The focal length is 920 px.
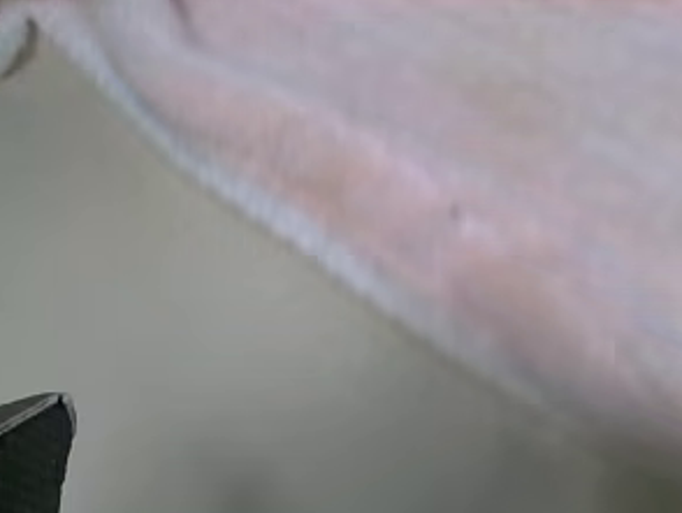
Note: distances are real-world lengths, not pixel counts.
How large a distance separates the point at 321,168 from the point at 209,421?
0.07m

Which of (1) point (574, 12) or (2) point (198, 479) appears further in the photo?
(1) point (574, 12)

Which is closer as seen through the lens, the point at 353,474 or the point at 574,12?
the point at 353,474

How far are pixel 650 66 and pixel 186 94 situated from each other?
0.374ft

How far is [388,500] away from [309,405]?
0.076 ft

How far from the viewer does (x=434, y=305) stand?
176 mm

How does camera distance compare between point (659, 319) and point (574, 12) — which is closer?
point (659, 319)

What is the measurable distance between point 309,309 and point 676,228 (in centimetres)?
7.6

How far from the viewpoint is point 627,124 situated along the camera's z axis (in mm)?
215

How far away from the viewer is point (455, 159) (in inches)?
7.92

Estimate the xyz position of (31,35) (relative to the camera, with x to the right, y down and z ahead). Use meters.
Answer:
(-0.078, -0.055, 0.235)

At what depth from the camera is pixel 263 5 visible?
0.24 m

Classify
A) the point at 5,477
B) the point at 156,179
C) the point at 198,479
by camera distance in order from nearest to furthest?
the point at 5,477 < the point at 198,479 < the point at 156,179

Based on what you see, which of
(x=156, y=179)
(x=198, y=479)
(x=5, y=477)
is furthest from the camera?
(x=156, y=179)

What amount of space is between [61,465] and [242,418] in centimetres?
6.1

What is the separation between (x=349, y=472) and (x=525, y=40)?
136mm

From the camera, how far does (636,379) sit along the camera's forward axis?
0.16 metres

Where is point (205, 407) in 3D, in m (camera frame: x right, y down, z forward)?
(-0.023, 0.026, 0.156)

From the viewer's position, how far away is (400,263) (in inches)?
7.18

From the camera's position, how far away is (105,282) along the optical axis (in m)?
0.18

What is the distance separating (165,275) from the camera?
7.08 inches

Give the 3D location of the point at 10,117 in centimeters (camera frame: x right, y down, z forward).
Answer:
(-7.6, -3.2, 21.2)

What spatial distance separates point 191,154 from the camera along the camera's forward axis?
204mm
